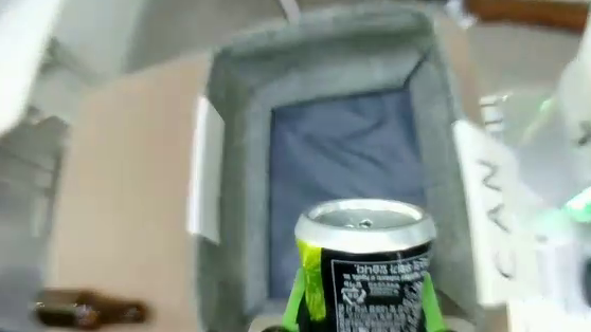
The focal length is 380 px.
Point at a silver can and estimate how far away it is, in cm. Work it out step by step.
Position in the image: (364, 246)
Endpoints: (307, 311), (422, 311)
Apparent size = 422 - 307 = 115 px
Physical size ≈ 3.8 cm
Depth = focal length × physical size / apparent size = 380 × 3.8 / 115 = 12.6 cm
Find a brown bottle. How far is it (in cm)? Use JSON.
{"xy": [84, 310], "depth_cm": 33.4}
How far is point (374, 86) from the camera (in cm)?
37.5
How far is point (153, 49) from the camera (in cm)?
164.2
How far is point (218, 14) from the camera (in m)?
1.634
